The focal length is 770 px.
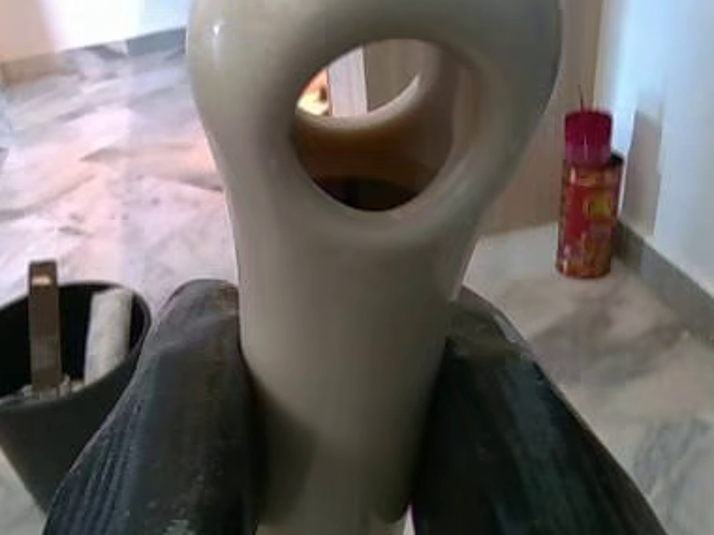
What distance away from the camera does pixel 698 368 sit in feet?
3.834

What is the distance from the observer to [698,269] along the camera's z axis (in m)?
1.219

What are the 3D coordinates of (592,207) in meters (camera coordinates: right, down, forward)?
(0.376, -0.097, 1.294)

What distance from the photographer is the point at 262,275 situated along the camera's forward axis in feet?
0.221

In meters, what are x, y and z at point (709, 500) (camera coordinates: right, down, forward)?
(0.422, 0.283, 0.977)

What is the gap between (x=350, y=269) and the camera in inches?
2.55

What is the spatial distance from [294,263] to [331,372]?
0.012 m

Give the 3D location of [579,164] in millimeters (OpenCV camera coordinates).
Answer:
(348, -164, 1267)

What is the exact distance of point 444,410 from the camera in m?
0.080

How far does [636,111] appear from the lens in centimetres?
128.9

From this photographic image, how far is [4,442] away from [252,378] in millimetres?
947

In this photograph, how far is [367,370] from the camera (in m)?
0.072

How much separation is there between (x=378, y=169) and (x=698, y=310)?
4.149 ft

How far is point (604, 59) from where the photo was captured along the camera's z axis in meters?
1.344

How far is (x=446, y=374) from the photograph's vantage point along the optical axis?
0.267ft

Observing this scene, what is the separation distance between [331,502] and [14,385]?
3.483ft
